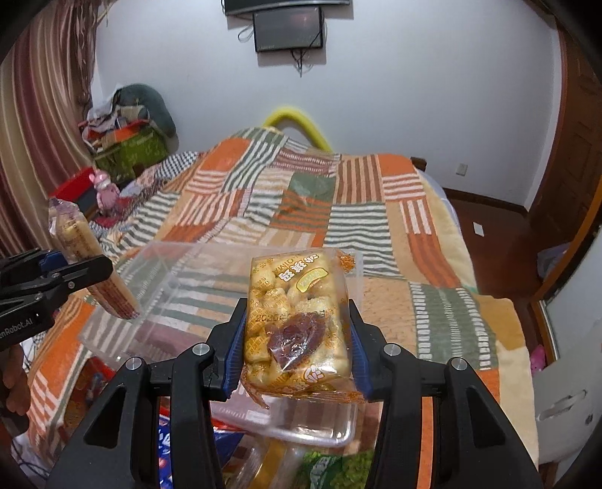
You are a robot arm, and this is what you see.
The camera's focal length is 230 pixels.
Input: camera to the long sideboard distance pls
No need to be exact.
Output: I can't answer that: there isn't a long sideboard in the photo.
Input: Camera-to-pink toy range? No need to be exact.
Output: 78 cm.
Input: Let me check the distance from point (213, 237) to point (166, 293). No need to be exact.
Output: 15 cm.
